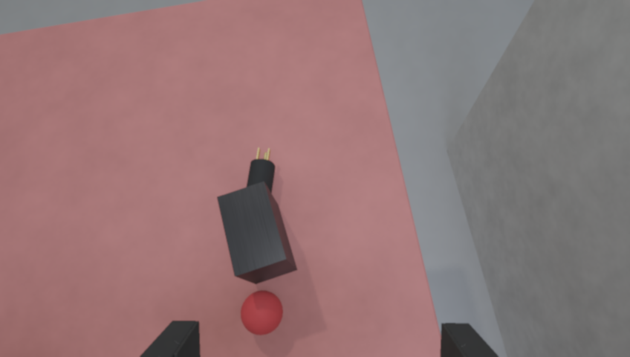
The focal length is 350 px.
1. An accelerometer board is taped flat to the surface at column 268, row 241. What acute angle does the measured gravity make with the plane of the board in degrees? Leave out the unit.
90
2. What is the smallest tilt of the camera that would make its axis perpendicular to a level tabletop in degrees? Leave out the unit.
22
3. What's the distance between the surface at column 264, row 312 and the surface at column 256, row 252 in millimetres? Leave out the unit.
63
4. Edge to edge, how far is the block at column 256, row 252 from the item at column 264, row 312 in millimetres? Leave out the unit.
11
